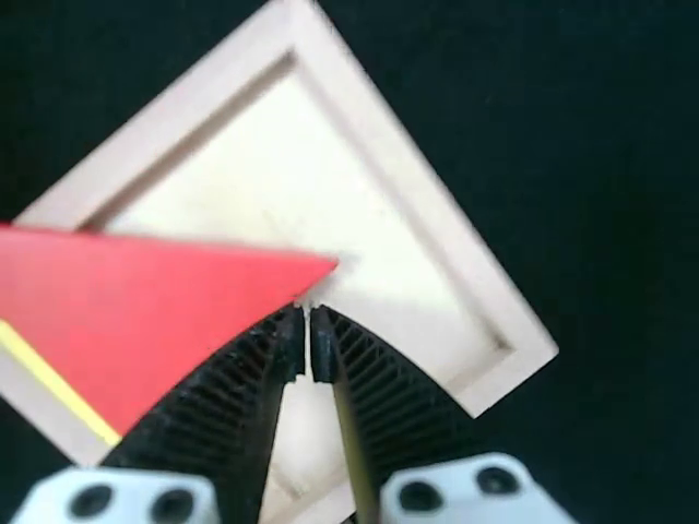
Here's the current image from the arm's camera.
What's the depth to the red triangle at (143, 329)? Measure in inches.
I'd say 4.9 inches.
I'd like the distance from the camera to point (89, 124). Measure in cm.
It's 12.6 centimetres away.
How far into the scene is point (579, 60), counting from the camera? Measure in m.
Somewhere near 0.140 metres.
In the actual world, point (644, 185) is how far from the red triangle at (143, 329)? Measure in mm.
I'd say 148 millimetres.
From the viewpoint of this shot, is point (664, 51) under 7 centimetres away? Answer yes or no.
No
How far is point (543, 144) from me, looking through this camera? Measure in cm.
Approximately 14.3 centimetres.
